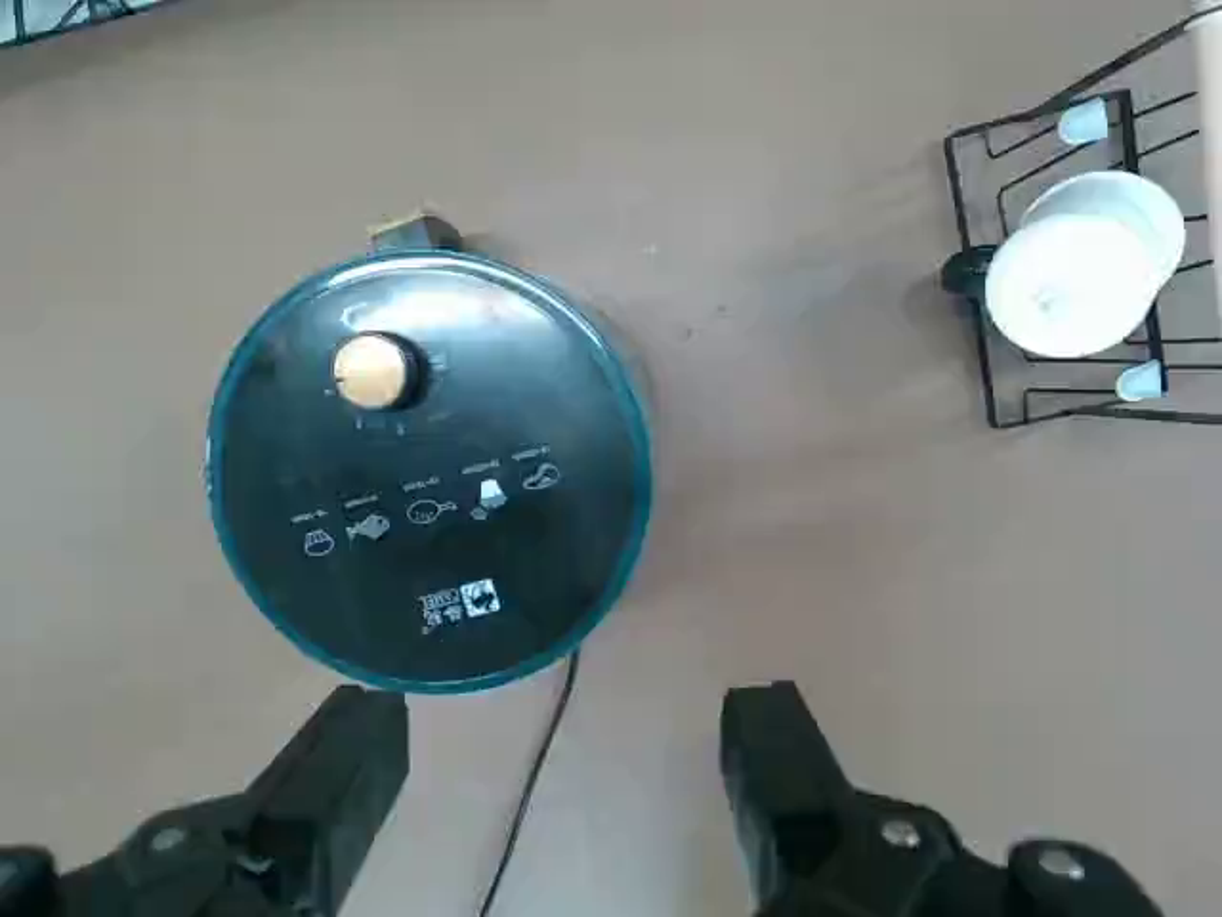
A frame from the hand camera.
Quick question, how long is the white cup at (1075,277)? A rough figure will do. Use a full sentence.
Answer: Based on the photo, the length of the white cup at (1075,277) is estimated at 13 cm.
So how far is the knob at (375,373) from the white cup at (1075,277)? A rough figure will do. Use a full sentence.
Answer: A straight line from the knob at (375,373) to the white cup at (1075,277) would be 39 cm long.
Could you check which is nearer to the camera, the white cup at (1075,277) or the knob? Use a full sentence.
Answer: Of the white cup at (1075,277) and the knob, the shallower in depth is the knob.
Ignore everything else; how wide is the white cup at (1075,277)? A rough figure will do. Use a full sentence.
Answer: For the white cup at (1075,277), the width is 9 cm.
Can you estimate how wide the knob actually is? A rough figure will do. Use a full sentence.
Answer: The width across the knob works out to 4 cm.
